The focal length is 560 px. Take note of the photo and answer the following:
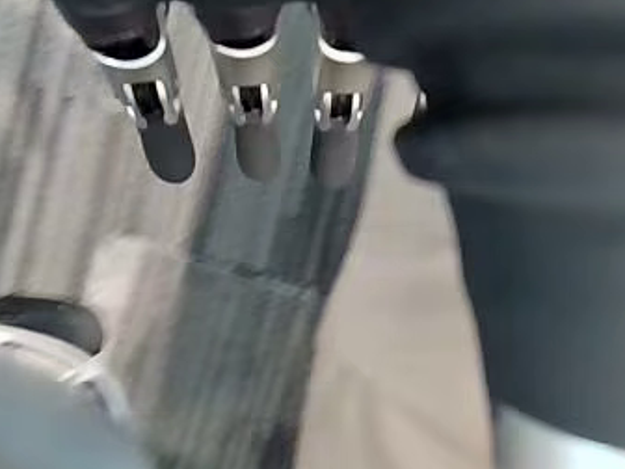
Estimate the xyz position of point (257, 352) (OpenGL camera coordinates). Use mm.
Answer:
(-66, -140, -656)

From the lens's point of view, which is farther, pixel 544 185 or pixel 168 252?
pixel 168 252

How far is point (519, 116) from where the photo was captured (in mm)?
57

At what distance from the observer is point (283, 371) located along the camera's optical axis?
66.5cm

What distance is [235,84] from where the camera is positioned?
0.153 meters

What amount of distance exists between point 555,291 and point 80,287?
1.922 ft

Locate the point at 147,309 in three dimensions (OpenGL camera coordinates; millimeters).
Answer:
(-184, -84, -611)

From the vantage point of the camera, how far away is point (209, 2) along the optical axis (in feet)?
0.262

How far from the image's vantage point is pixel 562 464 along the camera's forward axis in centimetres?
7.2

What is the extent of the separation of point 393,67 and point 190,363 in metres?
0.610

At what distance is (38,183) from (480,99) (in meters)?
0.581

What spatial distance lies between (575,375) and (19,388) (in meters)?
0.163

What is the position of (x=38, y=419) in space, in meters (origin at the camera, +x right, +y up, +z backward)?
(-0.083, -0.056, -0.162)

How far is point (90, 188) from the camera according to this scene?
0.577m

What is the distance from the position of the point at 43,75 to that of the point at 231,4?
1.822ft

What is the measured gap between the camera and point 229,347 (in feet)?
2.121

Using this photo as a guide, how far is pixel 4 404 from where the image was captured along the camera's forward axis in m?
0.159

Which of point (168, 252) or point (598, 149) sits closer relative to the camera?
point (598, 149)

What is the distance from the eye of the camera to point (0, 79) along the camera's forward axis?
54.0 cm

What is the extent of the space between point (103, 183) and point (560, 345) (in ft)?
1.892
